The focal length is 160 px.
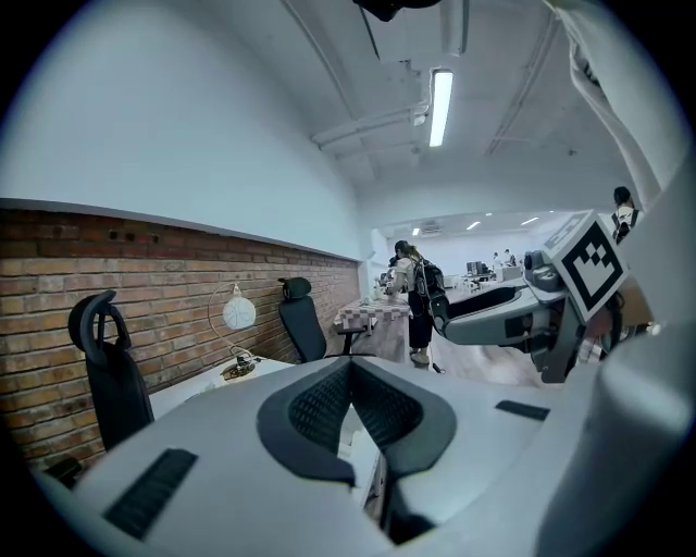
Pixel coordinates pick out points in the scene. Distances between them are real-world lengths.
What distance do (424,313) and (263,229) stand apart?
1.642 metres

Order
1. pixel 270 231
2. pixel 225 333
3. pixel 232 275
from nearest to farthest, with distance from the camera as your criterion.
1. pixel 225 333
2. pixel 232 275
3. pixel 270 231

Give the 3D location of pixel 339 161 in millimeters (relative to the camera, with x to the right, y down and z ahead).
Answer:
(-133, -1907, 2331)

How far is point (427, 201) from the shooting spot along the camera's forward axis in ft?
9.194

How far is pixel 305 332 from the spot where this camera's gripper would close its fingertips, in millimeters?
1056

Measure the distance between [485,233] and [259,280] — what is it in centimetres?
648.4

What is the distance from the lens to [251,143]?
2.584 ft

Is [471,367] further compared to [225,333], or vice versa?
[471,367]

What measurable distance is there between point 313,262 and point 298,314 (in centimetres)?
74.3

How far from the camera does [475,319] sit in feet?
0.424

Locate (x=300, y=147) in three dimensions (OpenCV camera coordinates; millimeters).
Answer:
(-462, -1290, 1323)

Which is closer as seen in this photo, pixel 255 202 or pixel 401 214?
pixel 255 202

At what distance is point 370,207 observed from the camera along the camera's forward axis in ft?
10.250

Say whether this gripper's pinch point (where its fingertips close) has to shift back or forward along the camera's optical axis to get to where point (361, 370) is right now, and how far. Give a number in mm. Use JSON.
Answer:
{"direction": "back", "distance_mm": 19}

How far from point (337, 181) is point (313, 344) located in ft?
7.231

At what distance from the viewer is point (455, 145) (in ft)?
7.051

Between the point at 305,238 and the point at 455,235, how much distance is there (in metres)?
5.405

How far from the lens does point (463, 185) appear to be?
2.538 metres

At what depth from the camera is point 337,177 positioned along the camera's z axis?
2223 mm

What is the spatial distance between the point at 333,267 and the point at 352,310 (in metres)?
0.649

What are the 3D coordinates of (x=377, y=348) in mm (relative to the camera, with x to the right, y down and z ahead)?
(451, 1053, 2366)

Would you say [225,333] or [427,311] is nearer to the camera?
[225,333]

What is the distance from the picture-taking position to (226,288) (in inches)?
31.17

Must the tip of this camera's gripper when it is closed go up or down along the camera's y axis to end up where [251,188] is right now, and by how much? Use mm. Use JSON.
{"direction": "up", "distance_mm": 595}

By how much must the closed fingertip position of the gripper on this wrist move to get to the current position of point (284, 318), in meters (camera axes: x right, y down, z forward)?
(-0.384, 0.177, 0.814)

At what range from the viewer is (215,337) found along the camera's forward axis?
692mm

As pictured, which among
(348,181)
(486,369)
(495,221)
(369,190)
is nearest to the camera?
(486,369)
